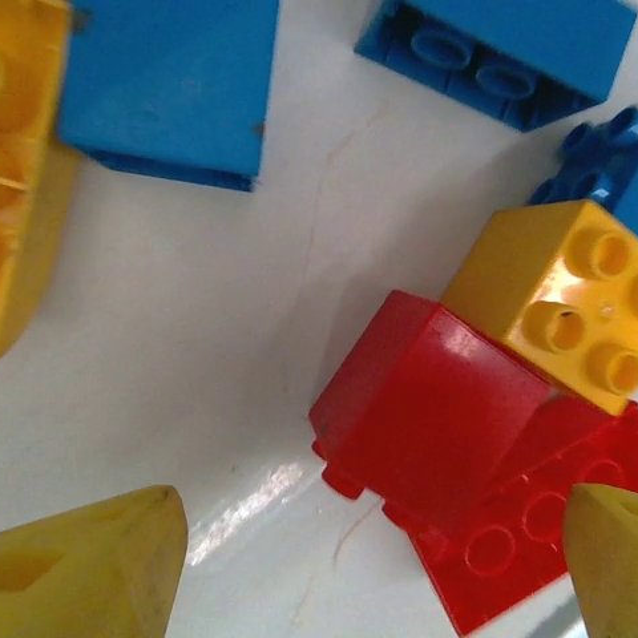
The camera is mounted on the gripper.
Operator: Putting the yellow brick at [557, 282] into the spot the small square red plastic brick at [427, 404] currently occupies means moving it which way in the image, right or left?
Robot: Left.
Operator: Which border of the frame, right or left, lies furthest from the small square red plastic brick at [427, 404]?
Robot: Left.
Operator: Pulling the yellow brick at [557, 282] to centre it in the picture: is the leading edge its right or left side?
Robot: Left.
